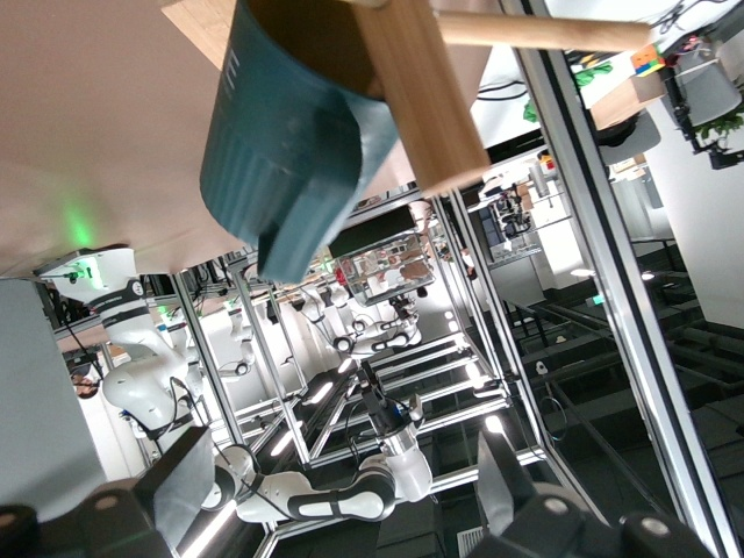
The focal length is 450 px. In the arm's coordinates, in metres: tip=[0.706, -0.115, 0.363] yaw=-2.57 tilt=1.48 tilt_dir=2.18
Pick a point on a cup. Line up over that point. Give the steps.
Cup: pixel (291, 140)
Where the gripper would land: (231, 160)
Gap right in the image ≈ 0.024 m
Gap up in the image ≈ 0.012 m
Image right, in the arm's axes = (cos(yaw), sin(yaw)) = (cos(-2.57), sin(-2.57)) = (-0.841, -0.541)
Image up, in the arm's axes = (-sin(yaw), cos(yaw)) = (0.541, -0.841)
Move = gap right × image right + gap up × image up = 0.024 × (-0.841, -0.541) + 0.012 × (0.541, -0.841) = (-0.014, -0.023) m
Goal = tip + move = (0.706, -0.115) + (-0.014, -0.023) = (0.692, -0.138) m
Distance to move = √((-0.014)² + (-0.023)²) = 0.027 m
Lined up already (within 0.02 m)? 0.027 ≥ 0.02, so no
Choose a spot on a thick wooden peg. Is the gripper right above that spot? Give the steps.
Thick wooden peg: pixel (420, 99)
Where the gripper would land: (231, 160)
Gap right in the image ≈ 0.066 m
Gap up in the image ≈ 0.029 m
Image right, in the arm's axes = (cos(yaw), sin(yaw)) = (cos(-2.57), sin(-2.57)) = (-0.841, -0.541)
Image up, in the arm's axes = (-sin(yaw), cos(yaw)) = (0.541, -0.841)
Move = gap right × image right + gap up × image up = 0.066 × (-0.841, -0.541) + 0.029 × (0.541, -0.841) = (-0.040, -0.060) m
Goal = tip + move = (0.706, -0.115) + (-0.040, -0.060) = (0.666, -0.175) m
Distance to move = √((-0.040)² + (-0.060)²) = 0.072 m
Lined up (within 0.02 m)? 0.072 ≥ 0.02, so no
